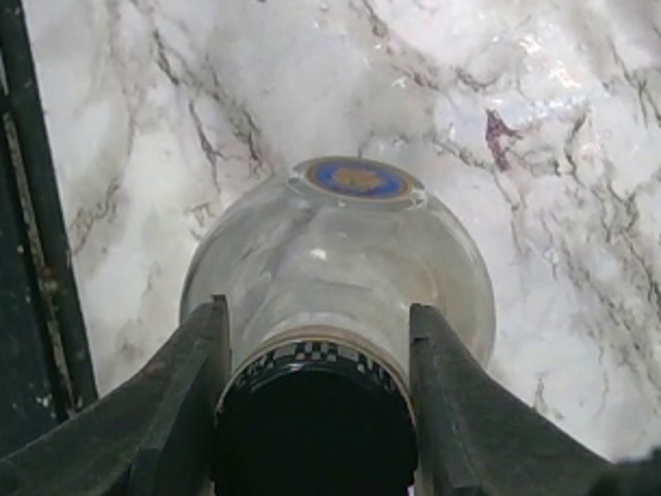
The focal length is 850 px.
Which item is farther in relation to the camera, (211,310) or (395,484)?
(211,310)

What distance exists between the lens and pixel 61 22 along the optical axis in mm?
424

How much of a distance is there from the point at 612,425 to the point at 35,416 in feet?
0.86

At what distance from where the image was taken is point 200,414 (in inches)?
4.50

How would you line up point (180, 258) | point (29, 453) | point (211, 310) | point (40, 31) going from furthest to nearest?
point (40, 31) > point (180, 258) > point (211, 310) > point (29, 453)

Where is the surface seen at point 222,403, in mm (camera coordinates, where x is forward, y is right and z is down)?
(120, -15, 22)

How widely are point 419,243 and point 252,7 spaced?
0.23 m

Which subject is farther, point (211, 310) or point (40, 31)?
point (40, 31)

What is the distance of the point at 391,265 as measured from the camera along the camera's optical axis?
0.19 m

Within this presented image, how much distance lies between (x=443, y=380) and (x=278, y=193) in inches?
4.67

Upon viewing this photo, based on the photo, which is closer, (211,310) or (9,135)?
(211,310)

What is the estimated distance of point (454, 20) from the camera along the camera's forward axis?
1.233ft

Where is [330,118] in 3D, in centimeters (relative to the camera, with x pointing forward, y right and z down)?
(38.6, 0.0, -5.9)

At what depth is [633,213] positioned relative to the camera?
13.76 inches

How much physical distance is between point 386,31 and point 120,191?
147 millimetres

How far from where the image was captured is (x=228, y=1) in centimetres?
40.4

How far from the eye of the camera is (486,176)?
1.201ft

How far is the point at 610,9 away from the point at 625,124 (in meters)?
0.05

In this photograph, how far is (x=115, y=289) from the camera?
0.40 metres

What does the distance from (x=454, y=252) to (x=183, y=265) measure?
0.666 ft

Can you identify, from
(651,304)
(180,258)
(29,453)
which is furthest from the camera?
(180,258)

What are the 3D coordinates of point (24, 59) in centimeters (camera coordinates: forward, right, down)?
(43.0, -15.4, -9.5)

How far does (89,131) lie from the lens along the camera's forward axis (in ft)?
1.36
